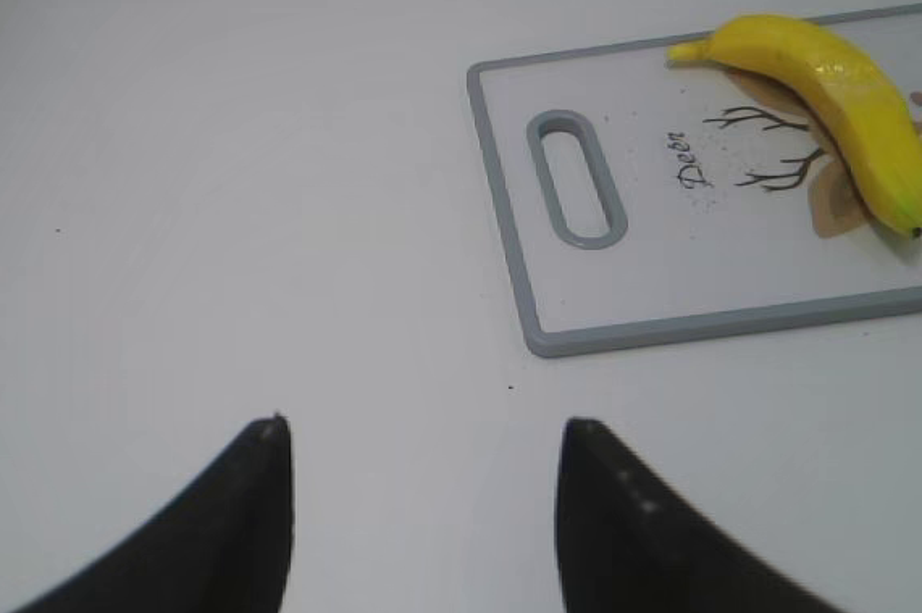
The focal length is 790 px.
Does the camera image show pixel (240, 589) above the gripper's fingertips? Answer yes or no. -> No.
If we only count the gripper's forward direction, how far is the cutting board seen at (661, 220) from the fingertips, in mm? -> I'd say 310 mm.
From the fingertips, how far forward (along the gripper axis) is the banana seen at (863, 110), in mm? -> 327 mm along the approach axis.
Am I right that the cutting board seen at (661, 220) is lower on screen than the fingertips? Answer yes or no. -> No.
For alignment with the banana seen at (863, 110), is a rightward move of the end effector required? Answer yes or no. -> Yes.
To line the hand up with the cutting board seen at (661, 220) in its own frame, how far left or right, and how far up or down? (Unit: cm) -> The gripper should go 13.2 cm right and 5.3 cm down.
